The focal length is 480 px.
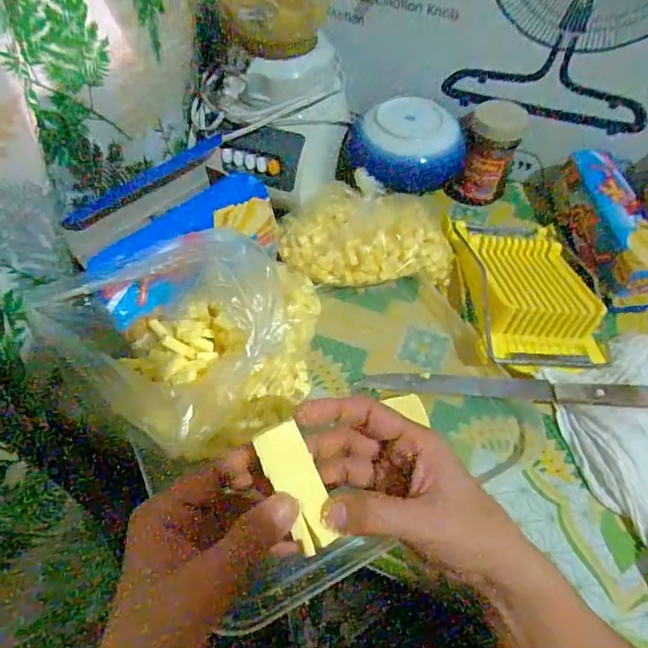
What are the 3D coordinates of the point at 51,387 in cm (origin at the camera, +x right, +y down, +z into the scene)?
(-20.5, 4.8, 36.1)

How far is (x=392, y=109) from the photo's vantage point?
525 millimetres

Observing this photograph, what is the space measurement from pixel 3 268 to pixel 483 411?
396mm

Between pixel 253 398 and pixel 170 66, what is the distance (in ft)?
0.990

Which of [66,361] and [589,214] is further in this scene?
[589,214]

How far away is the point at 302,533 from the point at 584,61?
1.739ft

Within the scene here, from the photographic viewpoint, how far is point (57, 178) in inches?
15.07

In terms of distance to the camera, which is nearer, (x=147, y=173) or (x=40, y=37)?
(x=40, y=37)

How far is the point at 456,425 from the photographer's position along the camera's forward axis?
418 mm

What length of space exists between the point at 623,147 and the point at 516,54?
0.525 ft

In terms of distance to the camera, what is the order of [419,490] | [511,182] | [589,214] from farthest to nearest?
[511,182] > [589,214] > [419,490]

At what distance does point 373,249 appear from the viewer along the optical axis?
0.451 metres

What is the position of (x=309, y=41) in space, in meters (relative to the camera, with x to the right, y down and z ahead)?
(-0.015, -0.292, 0.497)

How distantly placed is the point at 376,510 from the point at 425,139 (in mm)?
418

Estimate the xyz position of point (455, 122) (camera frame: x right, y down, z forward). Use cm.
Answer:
(14.6, -22.3, 53.2)

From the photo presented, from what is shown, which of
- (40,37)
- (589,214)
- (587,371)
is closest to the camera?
(40,37)

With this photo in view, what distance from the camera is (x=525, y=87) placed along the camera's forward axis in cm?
52.1

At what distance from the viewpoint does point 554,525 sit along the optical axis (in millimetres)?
374

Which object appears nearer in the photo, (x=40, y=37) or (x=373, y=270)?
(x=40, y=37)

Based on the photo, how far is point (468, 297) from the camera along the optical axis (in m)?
0.493

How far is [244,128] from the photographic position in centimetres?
49.6

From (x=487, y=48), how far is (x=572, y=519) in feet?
1.535

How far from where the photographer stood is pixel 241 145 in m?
0.501
